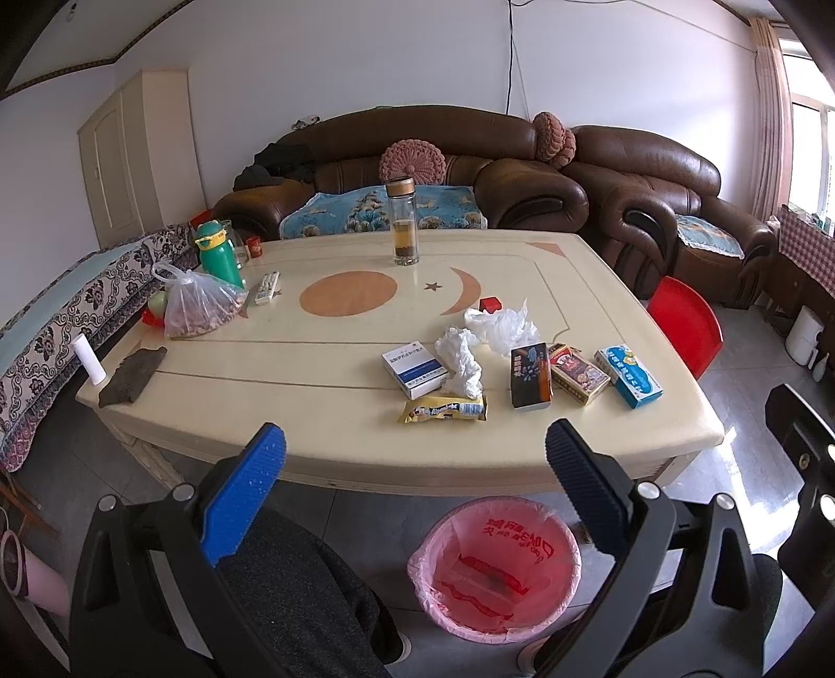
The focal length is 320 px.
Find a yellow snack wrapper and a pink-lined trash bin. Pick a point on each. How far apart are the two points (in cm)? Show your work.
Yellow snack wrapper: pixel (430, 406), depth ≈ 36.9 cm
Pink-lined trash bin: pixel (494, 573), depth ≈ 55.3 cm
Offset in the image plane ≈ 46.9 cm
Depth offset = 55.3 − 36.9 = 18.4 cm
Straight-line distance = √(offset in the image plane² + depth offset²) = √(46.9² + 18.4²) = 50.4 cm
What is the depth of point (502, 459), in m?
0.33
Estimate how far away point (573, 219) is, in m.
1.21
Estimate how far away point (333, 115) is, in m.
1.74
